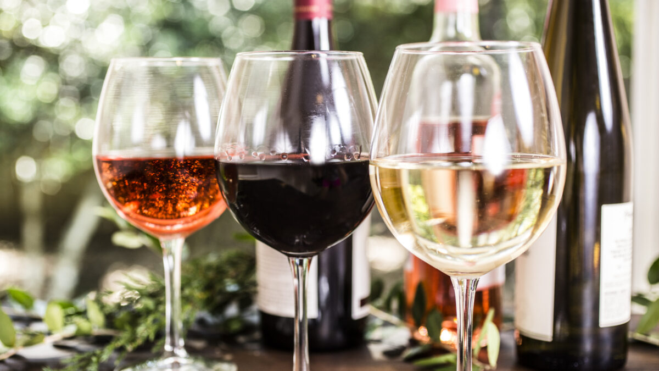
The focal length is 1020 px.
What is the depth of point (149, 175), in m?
0.665
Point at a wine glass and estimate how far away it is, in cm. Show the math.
Location: (467, 158)
Endpoints: (462, 369), (472, 44)
Apparent size = √((472 − 462)² + (369 − 44)²) = 325 px
Actual size ≈ 16.8 cm
Depth = focal length × actual size ÷ apparent size = 1020 × 16.8 ÷ 325 = 52.7 cm
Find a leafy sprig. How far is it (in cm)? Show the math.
Location: (431, 327)
Endpoints: (372, 297), (495, 363)
Apparent size = √((495 − 372)² + (363 − 297)²) = 140 px
Actual size ≈ 9.8 cm
Depth = focal length × actual size ÷ apparent size = 1020 × 9.8 ÷ 140 = 71.4 cm
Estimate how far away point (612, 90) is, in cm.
70.5
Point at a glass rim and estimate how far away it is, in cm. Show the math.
Location: (474, 44)
Endpoints: (396, 48), (540, 46)
Apparent size = √((540 − 396)² + (48 − 46)²) = 144 px
Actual size ≈ 7.4 cm
Depth = focal length × actual size ÷ apparent size = 1020 × 7.4 ÷ 144 = 52.4 cm
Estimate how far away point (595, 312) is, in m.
0.663
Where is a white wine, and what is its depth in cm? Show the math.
Location: (467, 206)
Endpoints: (378, 206), (556, 204)
Apparent size = √((556 − 378)² + (206 − 204)²) = 178 px
Actual size ≈ 9.1 cm
Depth = focal length × actual size ÷ apparent size = 1020 × 9.1 ÷ 178 = 52.1 cm
